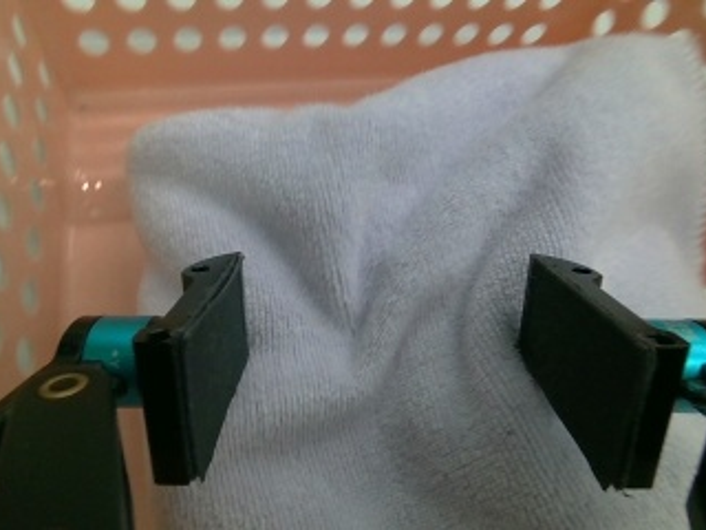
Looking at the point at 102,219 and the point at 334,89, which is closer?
the point at 102,219

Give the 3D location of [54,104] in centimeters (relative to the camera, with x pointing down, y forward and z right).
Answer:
(-5.3, 15.4, -9.9)

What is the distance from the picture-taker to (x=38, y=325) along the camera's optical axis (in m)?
0.123

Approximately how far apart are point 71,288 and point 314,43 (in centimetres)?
12.1

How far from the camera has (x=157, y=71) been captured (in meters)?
0.174

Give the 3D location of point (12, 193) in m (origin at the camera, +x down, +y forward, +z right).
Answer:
(-0.018, 0.118, -0.087)

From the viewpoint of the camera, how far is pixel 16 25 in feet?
0.435

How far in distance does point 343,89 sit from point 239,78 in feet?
0.137

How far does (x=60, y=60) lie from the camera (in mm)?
158

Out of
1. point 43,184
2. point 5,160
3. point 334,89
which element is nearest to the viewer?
point 5,160

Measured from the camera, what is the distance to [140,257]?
150 millimetres

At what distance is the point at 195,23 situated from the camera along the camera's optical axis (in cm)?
16.3

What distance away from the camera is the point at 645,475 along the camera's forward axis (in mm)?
70

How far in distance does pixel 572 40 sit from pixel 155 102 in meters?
0.173

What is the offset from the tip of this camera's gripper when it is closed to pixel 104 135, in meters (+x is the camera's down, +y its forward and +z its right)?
(-0.053, 0.053, -0.094)

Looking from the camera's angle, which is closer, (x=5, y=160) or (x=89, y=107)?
(x=5, y=160)

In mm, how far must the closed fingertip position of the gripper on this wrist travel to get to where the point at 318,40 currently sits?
115

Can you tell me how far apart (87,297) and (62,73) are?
0.266 ft

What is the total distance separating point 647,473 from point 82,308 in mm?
143

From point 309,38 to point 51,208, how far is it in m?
0.108

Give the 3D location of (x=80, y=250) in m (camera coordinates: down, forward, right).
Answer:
(-0.005, 0.147, -0.086)

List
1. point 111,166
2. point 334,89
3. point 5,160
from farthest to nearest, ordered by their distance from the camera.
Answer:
point 334,89
point 111,166
point 5,160

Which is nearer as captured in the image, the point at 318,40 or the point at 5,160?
the point at 5,160

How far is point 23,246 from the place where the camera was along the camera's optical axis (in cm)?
12.0

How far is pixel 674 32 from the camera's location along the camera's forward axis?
0.522 ft
